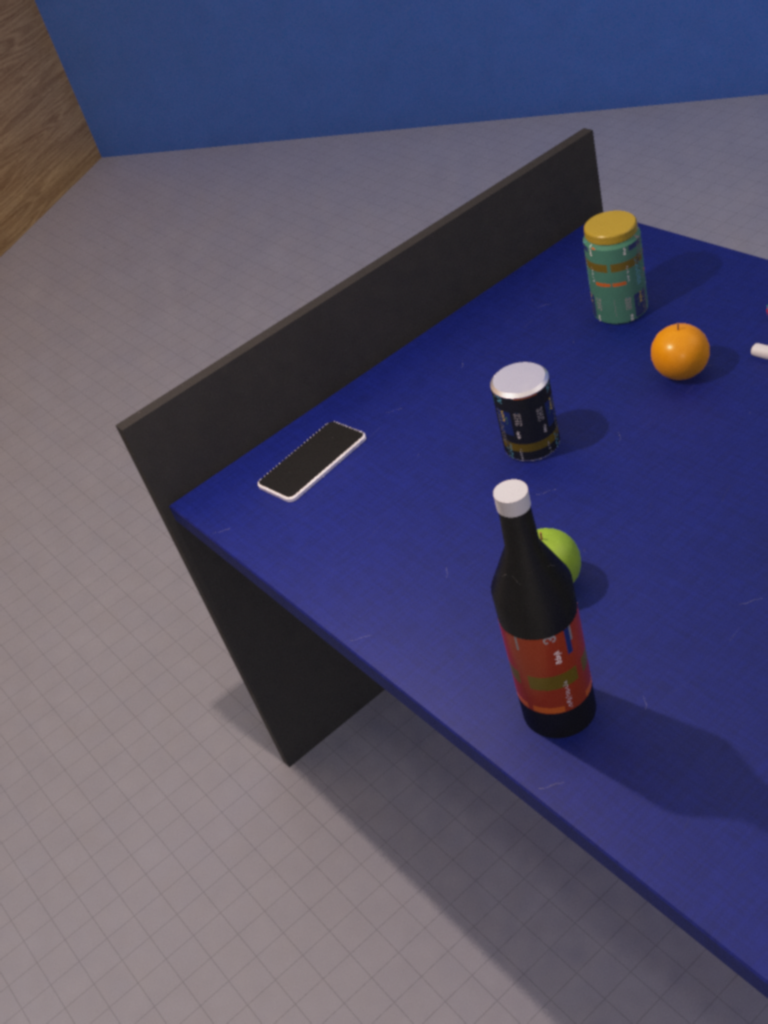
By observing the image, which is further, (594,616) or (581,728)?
(594,616)

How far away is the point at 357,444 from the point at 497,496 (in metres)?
0.626

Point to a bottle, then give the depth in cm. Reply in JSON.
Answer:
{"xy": [540, 623], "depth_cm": 103.1}

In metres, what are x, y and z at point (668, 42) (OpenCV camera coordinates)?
(0.865, -1.427, 3.451)

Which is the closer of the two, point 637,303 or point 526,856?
point 637,303

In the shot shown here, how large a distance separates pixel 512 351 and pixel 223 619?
1.966 feet

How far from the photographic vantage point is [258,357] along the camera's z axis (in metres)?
1.595

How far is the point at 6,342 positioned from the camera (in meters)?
3.463

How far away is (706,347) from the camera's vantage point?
1.486m

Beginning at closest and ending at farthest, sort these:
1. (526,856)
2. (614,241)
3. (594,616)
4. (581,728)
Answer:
(581,728) → (594,616) → (614,241) → (526,856)

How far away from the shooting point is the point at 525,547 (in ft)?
3.281

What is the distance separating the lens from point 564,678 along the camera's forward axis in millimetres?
1085

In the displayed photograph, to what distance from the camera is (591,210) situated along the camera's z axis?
6.248 feet

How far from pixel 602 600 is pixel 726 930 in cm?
40.2

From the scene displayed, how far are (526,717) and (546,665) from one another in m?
0.104

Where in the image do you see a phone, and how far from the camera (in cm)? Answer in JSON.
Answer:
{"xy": [311, 461], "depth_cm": 157.3}

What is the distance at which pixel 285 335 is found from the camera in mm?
1610

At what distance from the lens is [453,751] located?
1930 millimetres

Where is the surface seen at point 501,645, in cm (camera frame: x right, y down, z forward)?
(13.0, 14.7, 125.2)
